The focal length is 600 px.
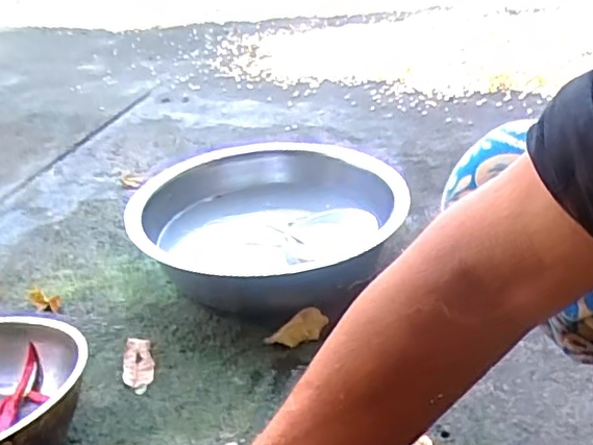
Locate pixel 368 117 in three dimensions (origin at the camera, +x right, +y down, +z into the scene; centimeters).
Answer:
(15.4, -22.5, 129.0)

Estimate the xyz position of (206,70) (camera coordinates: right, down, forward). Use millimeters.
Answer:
(-236, -400, 1588)

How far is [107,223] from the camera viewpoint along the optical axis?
958mm

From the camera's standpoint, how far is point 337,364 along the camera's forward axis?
312 millimetres

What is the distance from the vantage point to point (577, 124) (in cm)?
23.9

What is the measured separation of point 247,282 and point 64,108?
0.977 metres

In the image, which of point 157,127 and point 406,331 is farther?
point 157,127

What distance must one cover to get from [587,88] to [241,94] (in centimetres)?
123.1

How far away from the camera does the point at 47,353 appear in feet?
2.102

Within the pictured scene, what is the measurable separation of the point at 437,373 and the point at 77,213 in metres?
0.829

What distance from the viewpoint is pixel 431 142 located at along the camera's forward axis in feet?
3.845

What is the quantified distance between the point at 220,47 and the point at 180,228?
1036mm

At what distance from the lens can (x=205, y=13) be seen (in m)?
2.087

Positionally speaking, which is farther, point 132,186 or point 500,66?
point 500,66

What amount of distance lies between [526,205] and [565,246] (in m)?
0.024

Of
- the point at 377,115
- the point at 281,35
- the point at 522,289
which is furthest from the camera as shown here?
the point at 281,35

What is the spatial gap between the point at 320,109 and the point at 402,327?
3.603ft

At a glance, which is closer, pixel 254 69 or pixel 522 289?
pixel 522 289

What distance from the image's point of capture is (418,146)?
1159 mm

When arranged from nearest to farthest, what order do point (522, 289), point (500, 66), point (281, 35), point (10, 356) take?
point (522, 289), point (10, 356), point (500, 66), point (281, 35)

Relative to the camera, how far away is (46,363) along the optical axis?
2.091 ft

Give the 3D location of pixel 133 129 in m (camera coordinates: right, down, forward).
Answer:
(-0.348, -0.198, 1.292)

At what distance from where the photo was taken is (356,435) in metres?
0.310
